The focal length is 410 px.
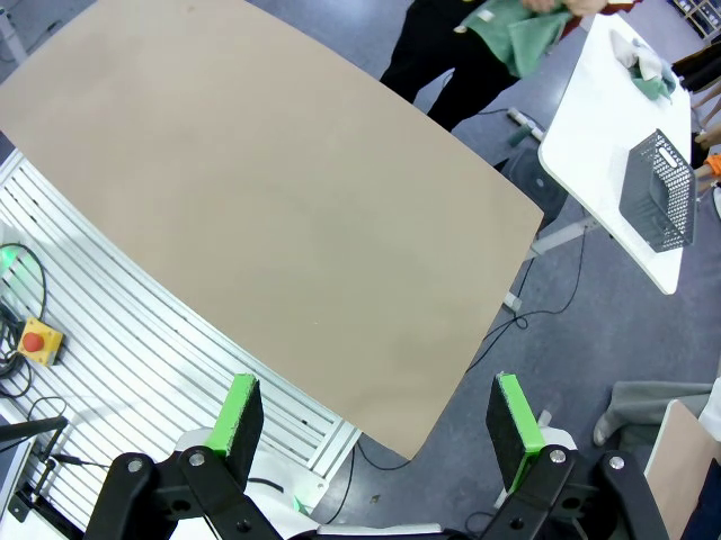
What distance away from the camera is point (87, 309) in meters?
0.695

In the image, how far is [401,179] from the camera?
2.526 ft

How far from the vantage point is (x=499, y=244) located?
2.614 feet

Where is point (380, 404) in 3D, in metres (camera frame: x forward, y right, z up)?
(0.666, 0.030, -0.210)

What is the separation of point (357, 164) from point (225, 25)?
0.458 m

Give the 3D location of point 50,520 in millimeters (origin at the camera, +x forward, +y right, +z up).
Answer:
(547, -639, -494)

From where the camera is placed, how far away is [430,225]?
76.4 centimetres

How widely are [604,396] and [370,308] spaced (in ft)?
5.835

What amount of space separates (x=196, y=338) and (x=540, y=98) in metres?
2.304

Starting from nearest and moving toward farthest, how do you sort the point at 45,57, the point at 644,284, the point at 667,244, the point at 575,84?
the point at 45,57 < the point at 667,244 < the point at 575,84 < the point at 644,284

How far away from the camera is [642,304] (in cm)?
203.2

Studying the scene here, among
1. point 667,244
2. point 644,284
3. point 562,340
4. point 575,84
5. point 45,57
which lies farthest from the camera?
point 644,284

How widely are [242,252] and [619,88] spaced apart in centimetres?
130.0

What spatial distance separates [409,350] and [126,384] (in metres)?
0.546

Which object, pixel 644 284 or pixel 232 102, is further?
pixel 644 284

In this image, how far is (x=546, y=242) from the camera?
1.263 meters

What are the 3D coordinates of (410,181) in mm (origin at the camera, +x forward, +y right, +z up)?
(774, 94, 189)

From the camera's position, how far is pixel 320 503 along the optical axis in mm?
1420

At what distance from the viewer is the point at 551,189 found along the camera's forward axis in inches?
57.78

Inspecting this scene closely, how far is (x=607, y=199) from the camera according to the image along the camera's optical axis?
93.1cm

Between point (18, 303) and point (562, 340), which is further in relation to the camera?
point (562, 340)

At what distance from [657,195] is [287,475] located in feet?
4.130

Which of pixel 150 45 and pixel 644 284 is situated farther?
pixel 644 284
